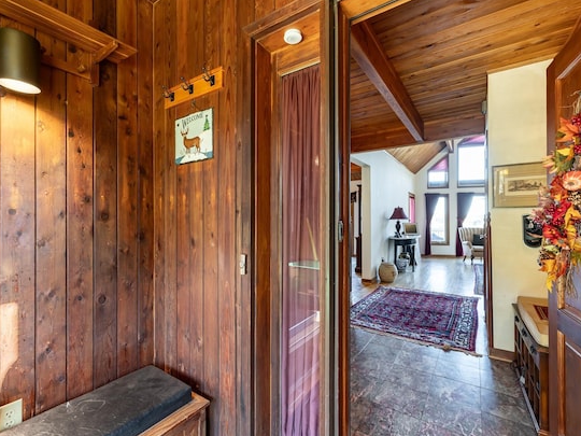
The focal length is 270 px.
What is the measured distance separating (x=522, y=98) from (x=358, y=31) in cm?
181

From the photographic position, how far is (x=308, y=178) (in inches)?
55.2

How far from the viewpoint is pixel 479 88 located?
312 centimetres

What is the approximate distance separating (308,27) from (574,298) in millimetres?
1676

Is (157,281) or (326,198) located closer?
(326,198)

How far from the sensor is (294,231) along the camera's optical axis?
1.44 m

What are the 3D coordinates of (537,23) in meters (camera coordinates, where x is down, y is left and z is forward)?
(-1.43, -1.80, 2.06)

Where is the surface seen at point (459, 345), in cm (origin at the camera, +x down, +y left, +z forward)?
(131, -174, 284)

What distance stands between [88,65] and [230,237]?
1.19m

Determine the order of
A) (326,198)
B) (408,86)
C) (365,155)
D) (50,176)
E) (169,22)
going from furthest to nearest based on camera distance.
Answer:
(365,155) → (408,86) → (169,22) → (50,176) → (326,198)

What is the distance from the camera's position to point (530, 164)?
99.1 inches

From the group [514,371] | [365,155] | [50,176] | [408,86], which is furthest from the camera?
[365,155]

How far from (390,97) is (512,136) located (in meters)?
1.17

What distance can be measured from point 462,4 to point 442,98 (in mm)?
1725

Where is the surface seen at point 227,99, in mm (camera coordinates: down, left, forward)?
(-615, 331, 1403)

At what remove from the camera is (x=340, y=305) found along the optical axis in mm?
1127

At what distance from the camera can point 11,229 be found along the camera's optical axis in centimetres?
120

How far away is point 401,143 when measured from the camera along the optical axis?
4.36 meters

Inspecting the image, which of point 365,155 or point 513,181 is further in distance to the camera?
point 365,155

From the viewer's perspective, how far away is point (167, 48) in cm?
167

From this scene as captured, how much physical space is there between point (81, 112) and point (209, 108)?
68cm

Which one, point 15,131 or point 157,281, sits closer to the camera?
point 15,131

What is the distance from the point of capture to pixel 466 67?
265cm
